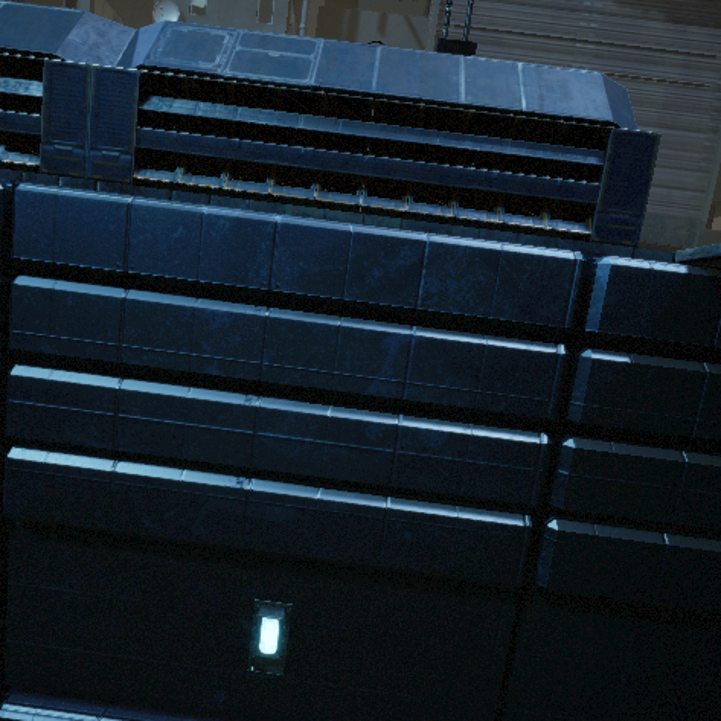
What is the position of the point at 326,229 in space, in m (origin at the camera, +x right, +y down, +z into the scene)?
(-0.35, -1.31, 4.91)

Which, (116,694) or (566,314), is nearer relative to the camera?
(566,314)

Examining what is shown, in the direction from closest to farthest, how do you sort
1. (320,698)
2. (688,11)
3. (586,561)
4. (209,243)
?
(209,243) → (586,561) → (320,698) → (688,11)

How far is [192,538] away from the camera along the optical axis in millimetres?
5222

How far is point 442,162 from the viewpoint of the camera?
18.1ft

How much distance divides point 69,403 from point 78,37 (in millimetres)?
4107

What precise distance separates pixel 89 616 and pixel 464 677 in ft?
14.7

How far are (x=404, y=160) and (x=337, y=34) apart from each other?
16.0 m

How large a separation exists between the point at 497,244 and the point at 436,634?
14.5ft

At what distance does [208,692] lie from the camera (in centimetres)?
565

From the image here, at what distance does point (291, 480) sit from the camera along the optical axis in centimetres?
537

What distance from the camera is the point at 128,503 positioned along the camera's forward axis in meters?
5.16

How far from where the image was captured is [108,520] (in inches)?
204

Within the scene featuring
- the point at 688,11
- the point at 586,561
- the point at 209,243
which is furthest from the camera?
the point at 688,11

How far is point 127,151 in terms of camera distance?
5196 millimetres

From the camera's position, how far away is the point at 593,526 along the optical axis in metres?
5.37

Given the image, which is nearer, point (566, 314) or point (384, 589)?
point (566, 314)

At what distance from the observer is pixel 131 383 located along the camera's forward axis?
16.7 feet

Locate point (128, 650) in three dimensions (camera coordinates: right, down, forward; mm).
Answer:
(-2768, 3452, 5570)

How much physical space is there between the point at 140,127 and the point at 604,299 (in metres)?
5.22

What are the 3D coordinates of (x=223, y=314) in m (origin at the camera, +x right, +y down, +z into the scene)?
(-1.42, -0.47, 4.97)

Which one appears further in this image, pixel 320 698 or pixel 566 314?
pixel 320 698

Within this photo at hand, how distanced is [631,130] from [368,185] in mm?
2776
